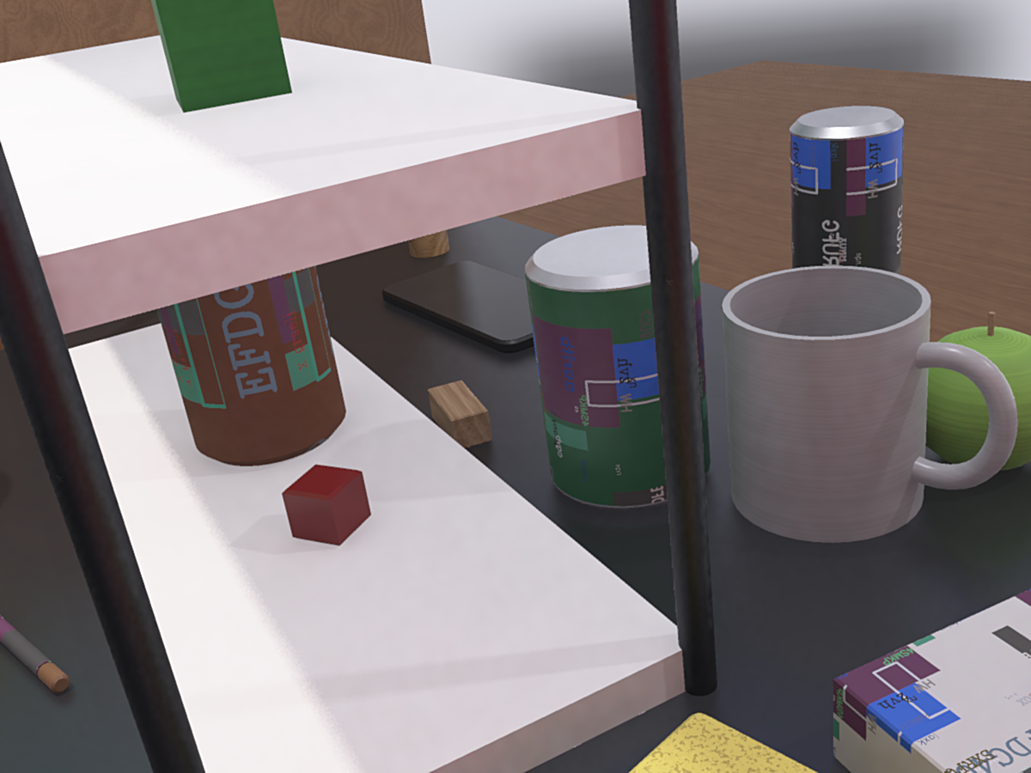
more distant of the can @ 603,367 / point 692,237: point 692,237
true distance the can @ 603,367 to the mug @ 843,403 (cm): 9.6
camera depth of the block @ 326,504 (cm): 44.1
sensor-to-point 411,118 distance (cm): 31.8
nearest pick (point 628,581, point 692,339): point 692,339
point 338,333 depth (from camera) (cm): 72.4
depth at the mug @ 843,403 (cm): 41.2
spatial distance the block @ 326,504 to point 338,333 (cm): 29.8
